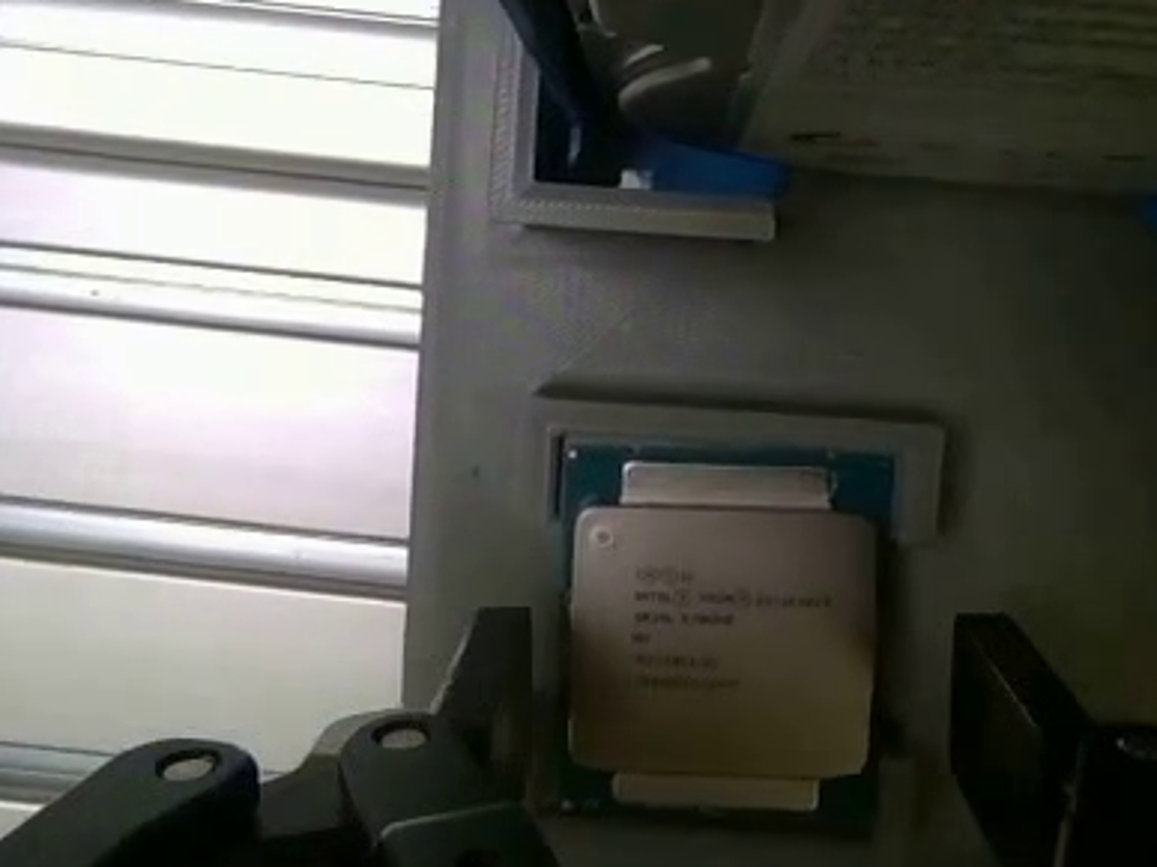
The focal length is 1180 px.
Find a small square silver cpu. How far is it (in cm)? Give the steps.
Pixel: (722, 623)
Edge pixels: (573, 641), (875, 646)
Size in pixels = sqrt((875 - 573)**2 + (646 - 641)**2) = 302 px
Actual size ~ 4.1 cm
Distance = focal length * actual size / size in pixels = 1180 * 4.1 / 302 = 16.0 cm
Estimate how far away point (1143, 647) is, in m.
0.172
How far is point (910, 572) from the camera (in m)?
0.172
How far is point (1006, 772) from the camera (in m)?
0.121
